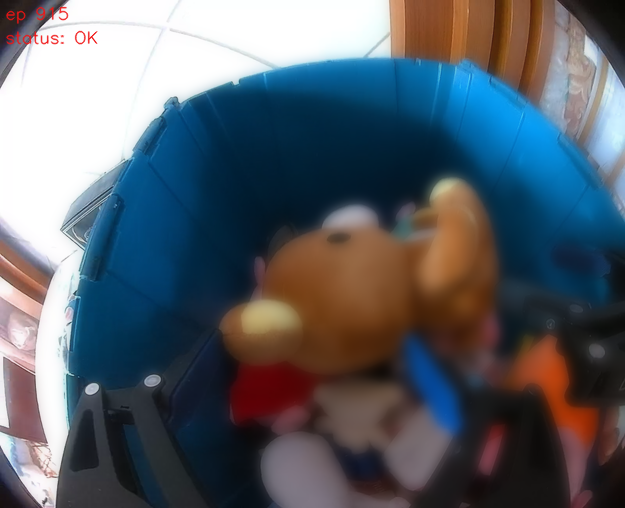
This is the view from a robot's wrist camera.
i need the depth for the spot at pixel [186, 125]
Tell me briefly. 21.5 cm, roughly.
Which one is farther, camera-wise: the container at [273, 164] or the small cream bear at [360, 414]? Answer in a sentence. I'd go with the container.
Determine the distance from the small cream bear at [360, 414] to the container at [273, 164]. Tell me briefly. 32.2 cm
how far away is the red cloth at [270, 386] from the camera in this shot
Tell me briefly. Maybe 17.1 cm.
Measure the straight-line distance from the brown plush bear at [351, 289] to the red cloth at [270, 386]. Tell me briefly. Best guess: 11.5 cm.
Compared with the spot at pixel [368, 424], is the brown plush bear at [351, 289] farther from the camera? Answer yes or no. no
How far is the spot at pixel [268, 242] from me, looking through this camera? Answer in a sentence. I'd say 39.7 cm.
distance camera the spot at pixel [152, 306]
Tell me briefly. About 13.6 cm.
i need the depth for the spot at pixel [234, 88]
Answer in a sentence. That's 22.5 cm.
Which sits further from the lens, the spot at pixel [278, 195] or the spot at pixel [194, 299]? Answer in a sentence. The spot at pixel [278, 195] is more distant.
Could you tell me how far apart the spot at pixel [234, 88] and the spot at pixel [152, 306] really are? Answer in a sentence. It's about 26.1 cm.
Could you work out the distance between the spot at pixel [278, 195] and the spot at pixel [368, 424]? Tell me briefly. Best guess: 33.6 cm.
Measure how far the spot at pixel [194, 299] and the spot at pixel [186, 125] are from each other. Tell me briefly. Close to 19.7 cm.
